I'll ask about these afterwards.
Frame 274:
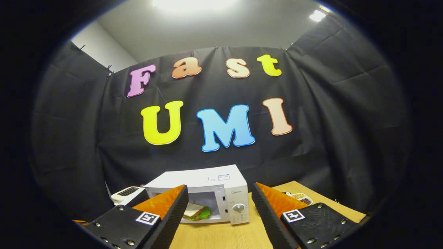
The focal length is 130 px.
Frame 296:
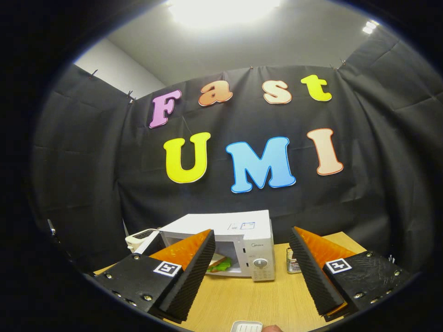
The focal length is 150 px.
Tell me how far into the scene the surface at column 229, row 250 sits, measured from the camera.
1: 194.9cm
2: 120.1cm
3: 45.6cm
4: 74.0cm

3

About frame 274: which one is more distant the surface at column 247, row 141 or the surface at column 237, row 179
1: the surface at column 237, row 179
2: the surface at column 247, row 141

2

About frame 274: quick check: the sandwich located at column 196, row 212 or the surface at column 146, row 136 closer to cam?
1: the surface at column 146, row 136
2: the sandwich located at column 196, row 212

2

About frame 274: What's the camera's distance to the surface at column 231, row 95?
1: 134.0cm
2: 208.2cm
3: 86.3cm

3

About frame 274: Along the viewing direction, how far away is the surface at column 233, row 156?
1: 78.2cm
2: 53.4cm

1

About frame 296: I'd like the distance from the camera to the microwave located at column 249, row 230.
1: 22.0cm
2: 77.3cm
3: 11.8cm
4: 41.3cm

4

